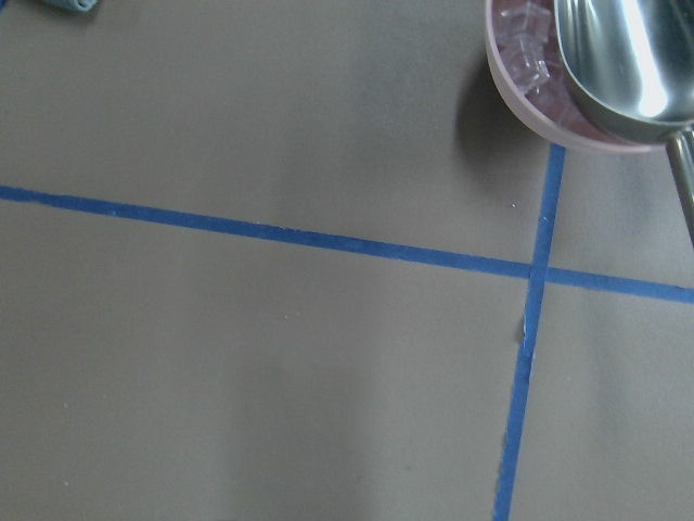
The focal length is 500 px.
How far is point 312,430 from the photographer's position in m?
0.328

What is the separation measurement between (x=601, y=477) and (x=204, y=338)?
0.885 feet

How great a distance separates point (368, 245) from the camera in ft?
1.085

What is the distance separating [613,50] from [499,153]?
9.4 cm

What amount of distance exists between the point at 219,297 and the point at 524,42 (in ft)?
0.810

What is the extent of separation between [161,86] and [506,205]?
248mm

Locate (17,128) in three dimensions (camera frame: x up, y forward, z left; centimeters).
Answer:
(9.2, 35.2, 23.3)

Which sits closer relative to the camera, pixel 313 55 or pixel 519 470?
pixel 519 470

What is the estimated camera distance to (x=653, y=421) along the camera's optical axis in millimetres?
314

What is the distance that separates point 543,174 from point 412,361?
5.84 inches

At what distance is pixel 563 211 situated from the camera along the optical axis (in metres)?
0.323

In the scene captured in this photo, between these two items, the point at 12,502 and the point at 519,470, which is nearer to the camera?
the point at 519,470

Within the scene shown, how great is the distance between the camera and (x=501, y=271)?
32.4cm

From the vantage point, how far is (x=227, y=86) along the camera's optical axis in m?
0.342

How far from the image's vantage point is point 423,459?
0.322 metres

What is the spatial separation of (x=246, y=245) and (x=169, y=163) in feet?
0.257

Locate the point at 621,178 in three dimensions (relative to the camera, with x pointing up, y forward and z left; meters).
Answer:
(0.051, 0.321, -0.175)

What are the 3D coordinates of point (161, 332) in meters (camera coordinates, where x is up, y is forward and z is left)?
(-0.050, 0.338, 0.126)

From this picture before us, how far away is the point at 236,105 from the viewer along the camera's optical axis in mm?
341

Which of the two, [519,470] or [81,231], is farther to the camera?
[81,231]

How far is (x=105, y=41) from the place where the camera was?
0.350 meters
